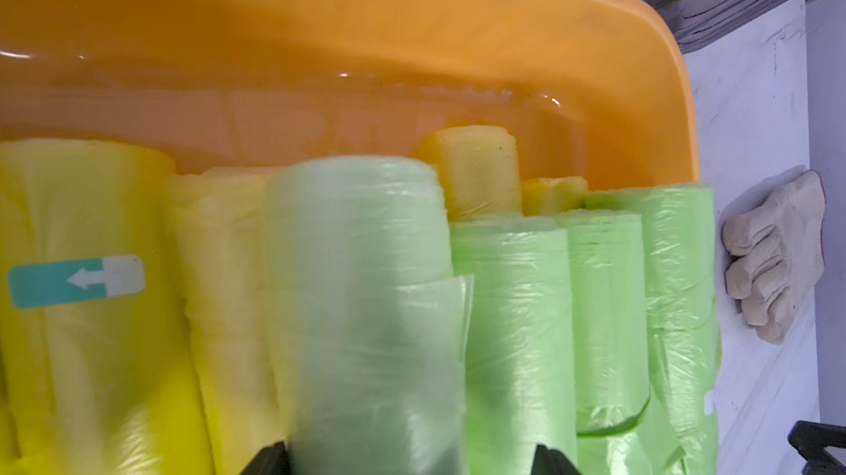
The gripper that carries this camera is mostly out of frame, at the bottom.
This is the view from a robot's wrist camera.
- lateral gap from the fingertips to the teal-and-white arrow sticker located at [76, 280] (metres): left: 0.090
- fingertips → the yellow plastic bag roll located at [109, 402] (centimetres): 8.6
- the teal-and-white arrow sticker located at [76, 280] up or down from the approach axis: up
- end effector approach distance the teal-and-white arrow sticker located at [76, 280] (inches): 0.9
